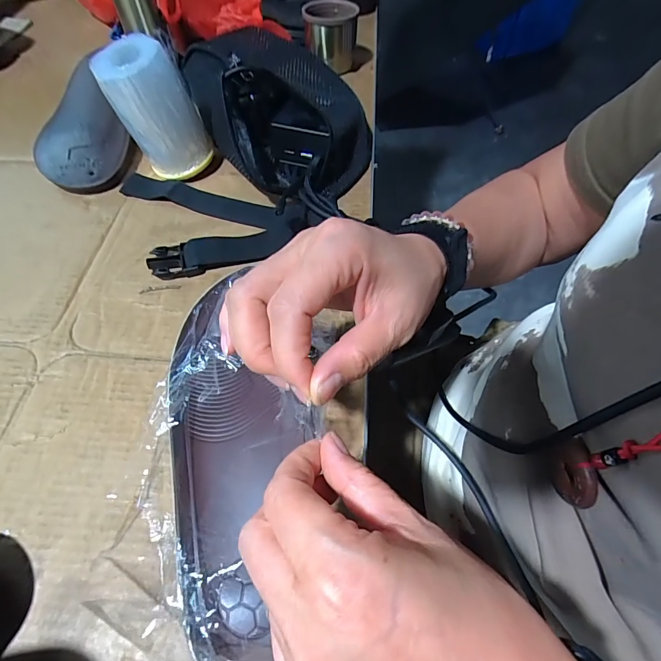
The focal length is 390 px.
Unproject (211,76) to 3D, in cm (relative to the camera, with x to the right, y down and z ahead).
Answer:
(-12.5, -26.5, 42.2)

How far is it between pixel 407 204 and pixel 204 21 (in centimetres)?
124.4

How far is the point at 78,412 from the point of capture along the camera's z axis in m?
0.281

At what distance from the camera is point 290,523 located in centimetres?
12.8

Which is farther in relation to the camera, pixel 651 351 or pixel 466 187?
pixel 466 187

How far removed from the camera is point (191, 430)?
258 mm

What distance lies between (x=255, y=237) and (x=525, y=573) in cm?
34.9

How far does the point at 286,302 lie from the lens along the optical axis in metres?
0.162

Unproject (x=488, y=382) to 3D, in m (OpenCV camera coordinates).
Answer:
(0.127, 0.043, 0.314)

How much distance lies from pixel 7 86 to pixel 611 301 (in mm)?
739

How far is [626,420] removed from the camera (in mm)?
187

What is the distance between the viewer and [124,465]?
26.1 centimetres

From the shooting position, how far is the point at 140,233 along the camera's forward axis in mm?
381

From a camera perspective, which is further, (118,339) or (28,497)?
(118,339)

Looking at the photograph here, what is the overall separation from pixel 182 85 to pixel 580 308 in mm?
388

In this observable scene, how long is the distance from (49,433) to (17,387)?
0.051m

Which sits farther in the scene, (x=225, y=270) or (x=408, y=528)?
(x=225, y=270)

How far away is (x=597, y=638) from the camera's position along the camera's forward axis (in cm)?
21.6

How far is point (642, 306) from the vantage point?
0.183 m

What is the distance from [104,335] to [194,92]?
31.7 cm

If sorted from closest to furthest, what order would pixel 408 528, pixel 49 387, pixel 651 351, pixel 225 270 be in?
pixel 408 528
pixel 651 351
pixel 49 387
pixel 225 270

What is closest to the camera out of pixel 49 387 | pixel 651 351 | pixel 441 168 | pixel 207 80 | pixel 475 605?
pixel 475 605

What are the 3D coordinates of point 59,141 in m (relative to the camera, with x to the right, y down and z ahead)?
(-0.296, -0.204, 0.433)
